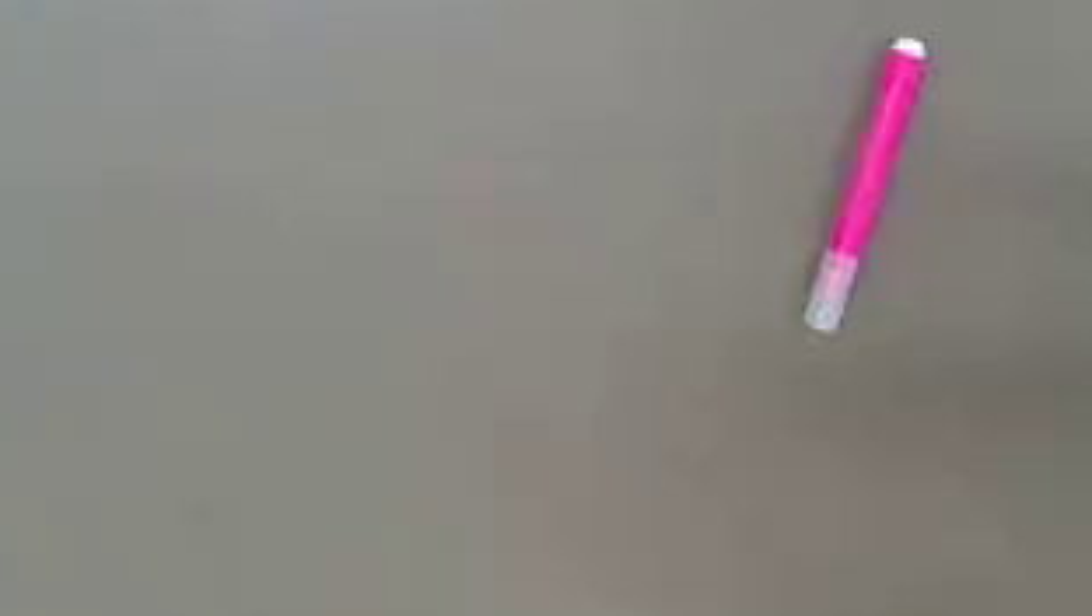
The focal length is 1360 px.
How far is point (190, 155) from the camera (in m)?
0.609
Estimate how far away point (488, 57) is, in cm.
59.7
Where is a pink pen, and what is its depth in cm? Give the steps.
Location: (908, 61)
Edge pixels: (821, 329), (914, 39)
Apparent span = √((914 − 821)² + (329 − 39)²) = 305 px
Physical span ≈ 13.3 cm
Depth = focal length × physical span / apparent span = 1360 × 13.3 / 305 = 59.3 cm
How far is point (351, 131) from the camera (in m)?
0.605
